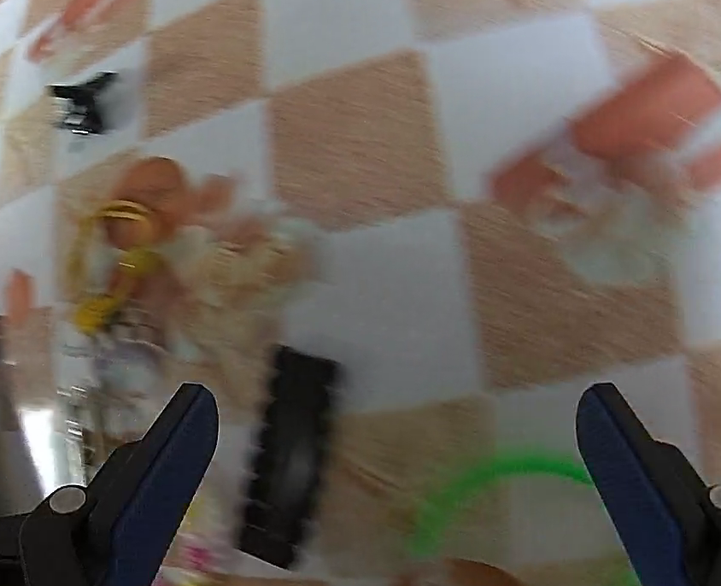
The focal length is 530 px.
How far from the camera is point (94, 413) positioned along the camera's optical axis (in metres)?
0.219

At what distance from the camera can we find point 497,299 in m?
0.167

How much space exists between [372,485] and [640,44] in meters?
0.185

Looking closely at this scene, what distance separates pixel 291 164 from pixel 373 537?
5.55 inches

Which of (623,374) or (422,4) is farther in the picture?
(422,4)

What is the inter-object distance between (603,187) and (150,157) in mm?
189

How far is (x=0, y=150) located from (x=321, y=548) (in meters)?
0.295

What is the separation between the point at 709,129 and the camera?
5.77 inches

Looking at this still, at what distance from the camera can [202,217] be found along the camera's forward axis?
207 millimetres

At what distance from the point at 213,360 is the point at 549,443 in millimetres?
127

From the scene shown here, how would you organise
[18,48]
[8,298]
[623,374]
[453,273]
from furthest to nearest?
[18,48]
[8,298]
[453,273]
[623,374]

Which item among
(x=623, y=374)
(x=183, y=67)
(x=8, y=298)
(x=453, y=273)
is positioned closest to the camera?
(x=623, y=374)

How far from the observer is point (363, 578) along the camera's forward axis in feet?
0.566

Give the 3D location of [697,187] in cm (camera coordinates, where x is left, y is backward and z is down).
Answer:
(-11.2, -14.7, -3.4)

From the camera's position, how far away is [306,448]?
0.178m

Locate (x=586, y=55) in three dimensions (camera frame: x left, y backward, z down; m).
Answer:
(-0.081, -0.163, -0.085)

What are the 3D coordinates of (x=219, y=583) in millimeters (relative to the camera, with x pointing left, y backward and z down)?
(60, -191, 122)

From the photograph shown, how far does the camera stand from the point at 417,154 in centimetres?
18.0

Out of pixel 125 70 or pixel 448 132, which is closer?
pixel 448 132

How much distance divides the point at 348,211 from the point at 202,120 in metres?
0.083

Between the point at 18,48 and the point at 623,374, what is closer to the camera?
the point at 623,374

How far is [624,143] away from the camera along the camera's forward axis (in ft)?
0.515

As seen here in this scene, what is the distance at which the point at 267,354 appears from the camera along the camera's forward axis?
0.629 ft
